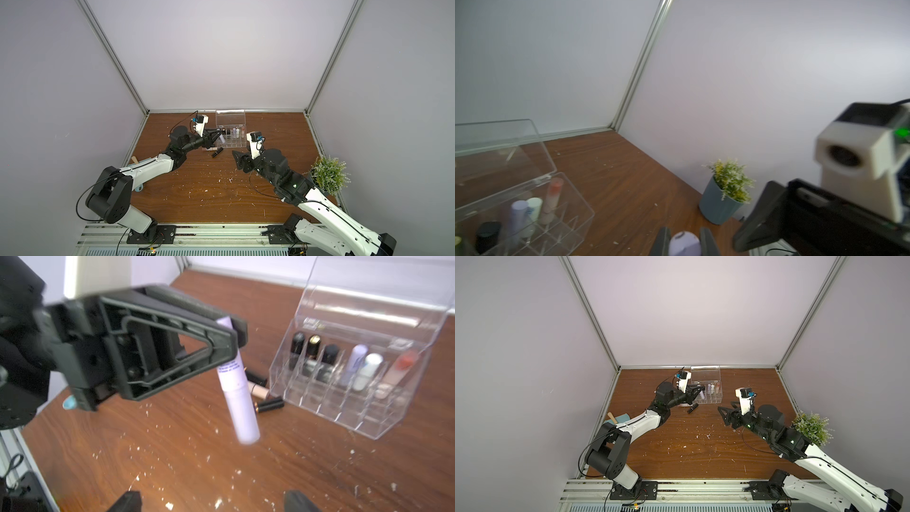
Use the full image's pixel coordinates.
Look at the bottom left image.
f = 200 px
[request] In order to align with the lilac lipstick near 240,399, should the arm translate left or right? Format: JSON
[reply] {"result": "right"}
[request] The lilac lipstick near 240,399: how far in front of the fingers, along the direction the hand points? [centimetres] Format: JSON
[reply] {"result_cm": 5.9}
